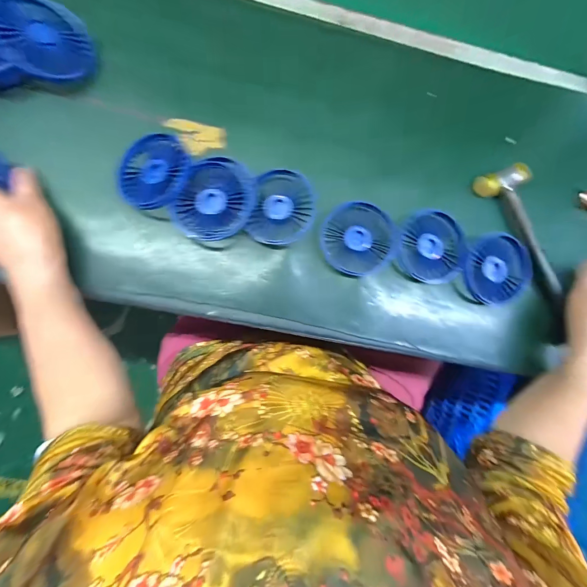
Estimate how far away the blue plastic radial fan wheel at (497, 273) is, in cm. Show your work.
Edges: (497, 233), (497, 304)
Real size ~ 9.0 cm
Size in the image = 304 - 233 = 71 px
Focal length ~ 300 px
Distance = focal length * real size / size in the image = 300 * 9.0 / 71 = 38.0 cm
